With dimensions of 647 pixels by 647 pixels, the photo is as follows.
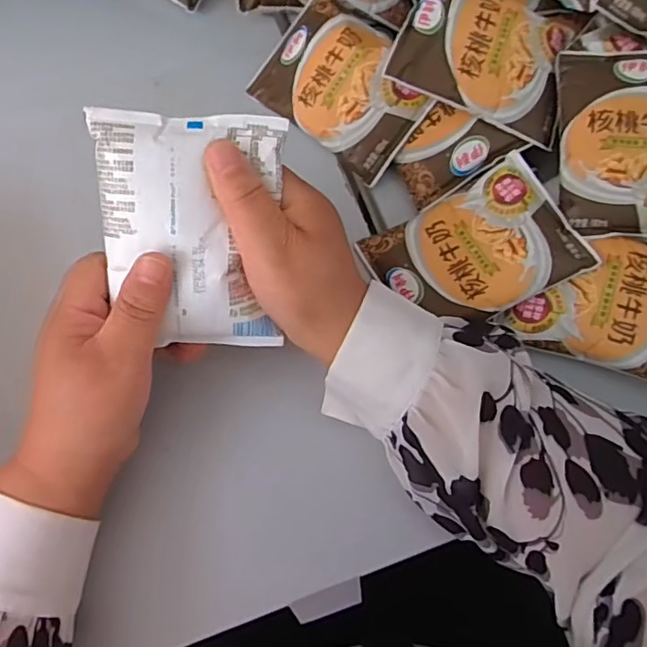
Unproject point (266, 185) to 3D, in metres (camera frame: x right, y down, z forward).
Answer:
(-0.029, -0.072, 0.291)

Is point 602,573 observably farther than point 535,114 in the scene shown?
No

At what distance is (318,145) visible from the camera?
430mm

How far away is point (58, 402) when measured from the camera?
28.2cm

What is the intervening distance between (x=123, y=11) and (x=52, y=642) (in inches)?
18.76

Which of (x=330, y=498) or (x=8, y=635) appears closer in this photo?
(x=8, y=635)

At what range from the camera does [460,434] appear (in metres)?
0.290

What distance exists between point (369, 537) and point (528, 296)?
7.39 inches

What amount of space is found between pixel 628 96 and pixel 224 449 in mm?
354

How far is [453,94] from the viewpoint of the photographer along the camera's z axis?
379 mm

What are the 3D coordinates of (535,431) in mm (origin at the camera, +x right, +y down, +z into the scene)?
(111, 57, 293)

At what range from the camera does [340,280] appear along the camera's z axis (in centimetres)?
29.4

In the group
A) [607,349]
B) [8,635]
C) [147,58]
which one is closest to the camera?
[8,635]

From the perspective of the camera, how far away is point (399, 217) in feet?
1.367

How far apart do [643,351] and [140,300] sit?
0.305 meters

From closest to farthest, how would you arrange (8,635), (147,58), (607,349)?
(8,635) < (607,349) < (147,58)

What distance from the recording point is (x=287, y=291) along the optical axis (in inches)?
11.29

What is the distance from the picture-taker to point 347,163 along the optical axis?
43.1 centimetres

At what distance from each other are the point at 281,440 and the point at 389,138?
23.1 cm

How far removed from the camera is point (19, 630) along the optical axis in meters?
0.266

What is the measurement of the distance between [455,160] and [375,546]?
0.890 ft

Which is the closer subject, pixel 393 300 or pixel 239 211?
pixel 239 211

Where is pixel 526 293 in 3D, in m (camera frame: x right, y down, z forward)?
(0.133, -0.020, 0.367)
